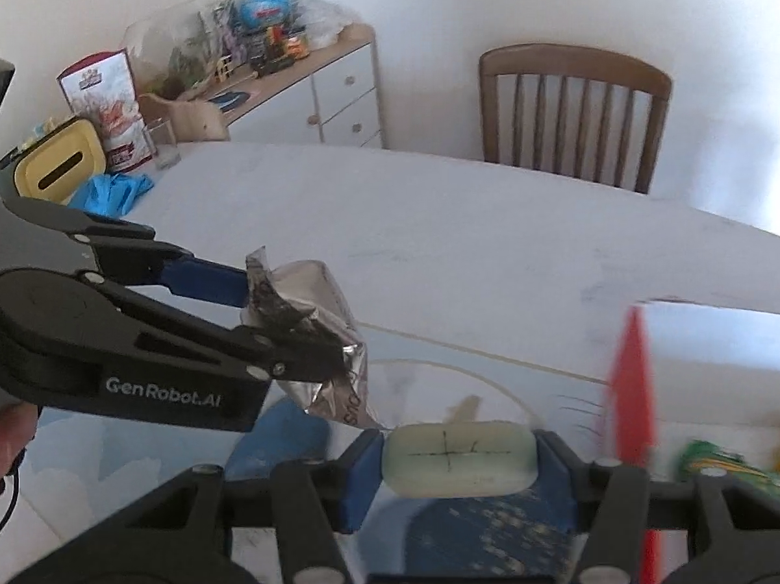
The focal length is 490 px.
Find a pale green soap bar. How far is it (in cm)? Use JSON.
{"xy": [460, 458], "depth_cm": 13.4}
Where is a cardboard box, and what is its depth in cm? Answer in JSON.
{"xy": [731, 379], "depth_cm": 28.7}
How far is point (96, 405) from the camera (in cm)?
9.2
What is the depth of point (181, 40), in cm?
79.9
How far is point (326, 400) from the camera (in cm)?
18.9
